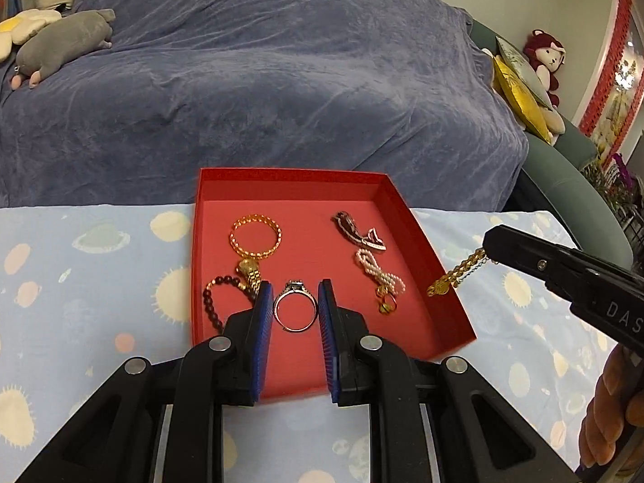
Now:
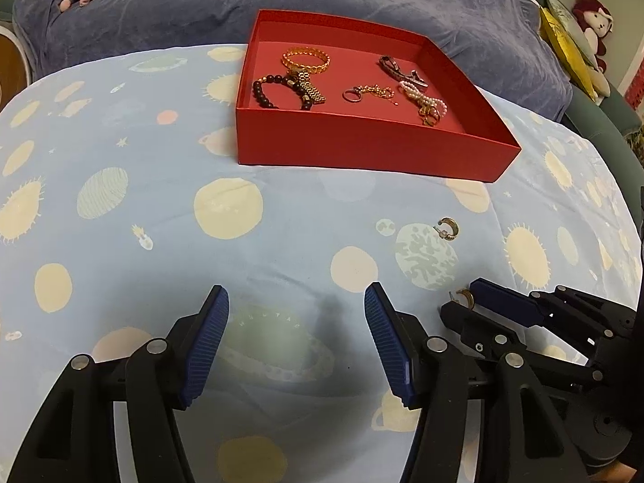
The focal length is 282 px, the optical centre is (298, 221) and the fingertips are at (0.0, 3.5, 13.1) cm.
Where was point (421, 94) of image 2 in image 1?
[378, 268]
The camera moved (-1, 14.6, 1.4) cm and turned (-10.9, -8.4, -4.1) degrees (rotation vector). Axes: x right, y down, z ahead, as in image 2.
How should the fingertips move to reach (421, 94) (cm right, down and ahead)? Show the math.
Same point in image 1: (378, 268)
Lens distortion: too large to triangulate
Estimated depth ≈ 26.9 cm
Right of the camera ≈ 13.7 cm
Down from the camera ≈ -14.2 cm
Offset = (right, down, depth) − fingertips = (13.7, -14.2, 26.9) − (0.0, 3.5, 13.1) = (13.7, -17.7, 13.8) cm
Between the fingers? no
